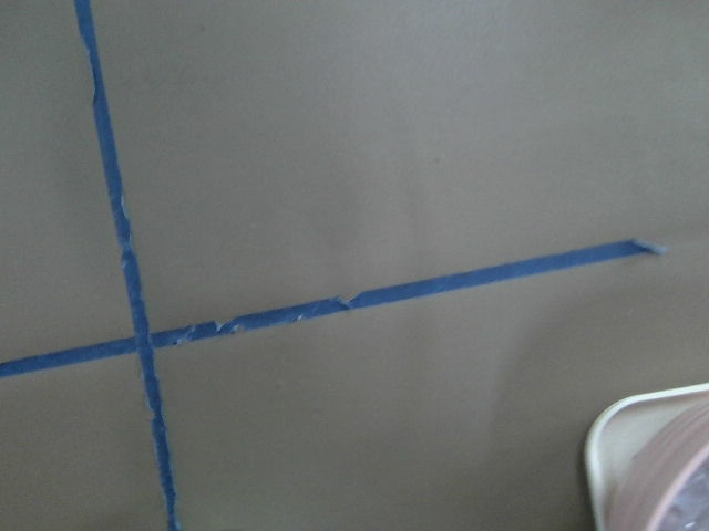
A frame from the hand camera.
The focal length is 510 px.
the spot at pixel (651, 345) depth (from camera) (m):
0.308
camera depth of the spot at pixel (3, 100) (m):
0.331
the spot at pixel (651, 345) to the spot at pixel (381, 410) dist (m):
0.168
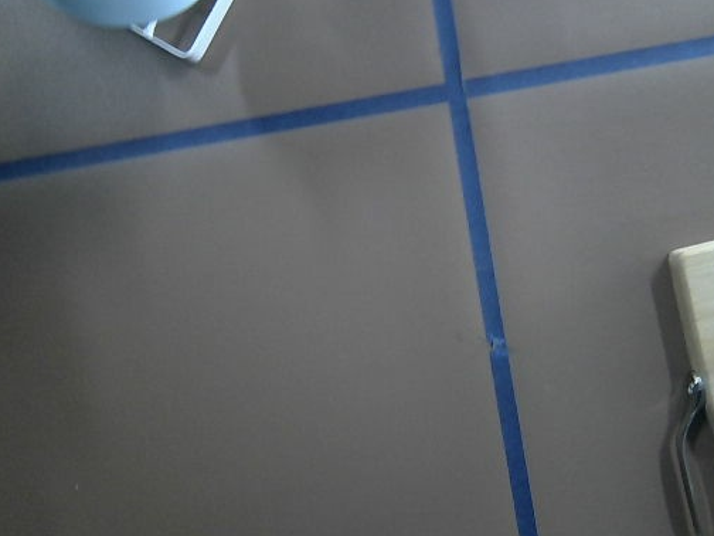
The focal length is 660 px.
the spot at pixel (387, 160) depth (from camera) (m):
0.344
camera depth of the spot at pixel (213, 126) (m):
0.352
the spot at pixel (213, 126) to the spot at pixel (565, 281) dist (m):
0.203
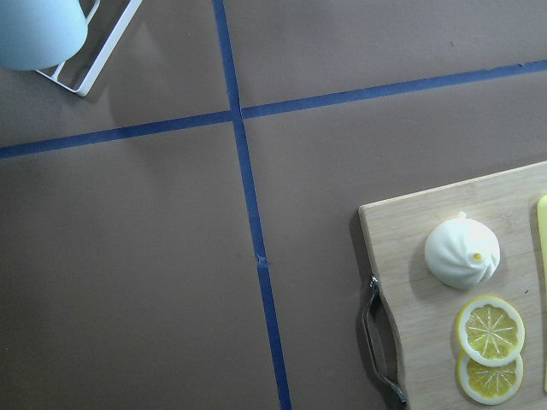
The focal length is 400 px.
the spot at pixel (92, 22) depth (from camera) (m):
0.356
camera depth of the spot at pixel (408, 49) (m):
0.364
the spot at pixel (326, 220) to the spot at pixel (111, 374) dist (m):
0.235
